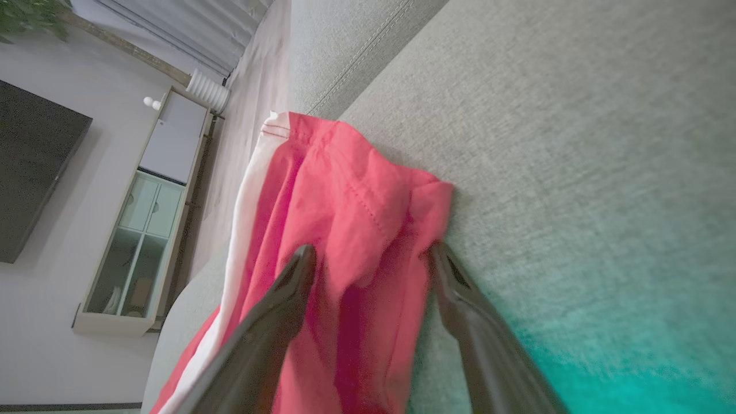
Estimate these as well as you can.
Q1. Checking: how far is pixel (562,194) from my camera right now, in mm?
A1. Around 81 millimeters.

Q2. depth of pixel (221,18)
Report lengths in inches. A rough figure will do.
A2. Roughly 110 inches from the viewpoint.

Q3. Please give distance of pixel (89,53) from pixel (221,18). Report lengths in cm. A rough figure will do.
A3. approx 122 centimeters

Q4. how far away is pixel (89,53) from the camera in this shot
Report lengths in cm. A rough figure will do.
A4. 221 centimeters, roughly.

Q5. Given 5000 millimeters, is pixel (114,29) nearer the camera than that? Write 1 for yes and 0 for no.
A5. 1

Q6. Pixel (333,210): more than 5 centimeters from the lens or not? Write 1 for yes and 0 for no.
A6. 1

